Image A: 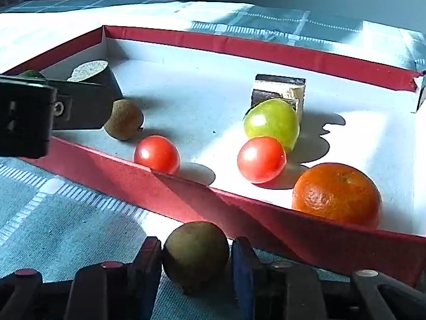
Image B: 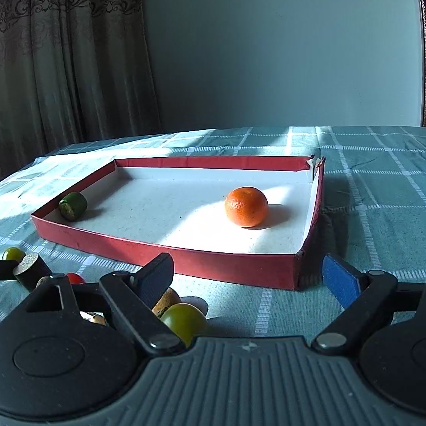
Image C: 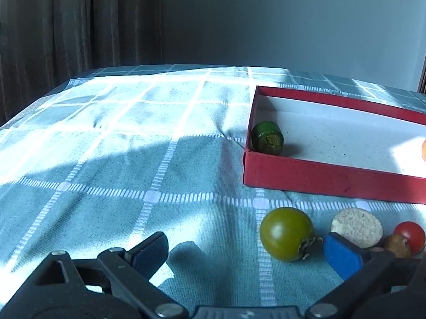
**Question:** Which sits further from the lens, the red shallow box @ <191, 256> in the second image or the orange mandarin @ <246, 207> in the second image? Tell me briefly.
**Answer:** Probably the orange mandarin.

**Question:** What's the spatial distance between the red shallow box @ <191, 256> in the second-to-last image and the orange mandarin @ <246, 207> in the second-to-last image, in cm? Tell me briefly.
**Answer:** My estimate is 8.1 cm.

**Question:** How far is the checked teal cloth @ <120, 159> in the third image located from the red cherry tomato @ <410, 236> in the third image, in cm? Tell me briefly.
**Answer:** I get 26.5 cm.

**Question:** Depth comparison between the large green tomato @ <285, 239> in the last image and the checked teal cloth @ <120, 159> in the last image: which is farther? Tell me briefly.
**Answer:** The checked teal cloth sits farther back.

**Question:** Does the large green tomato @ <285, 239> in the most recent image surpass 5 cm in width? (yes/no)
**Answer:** No

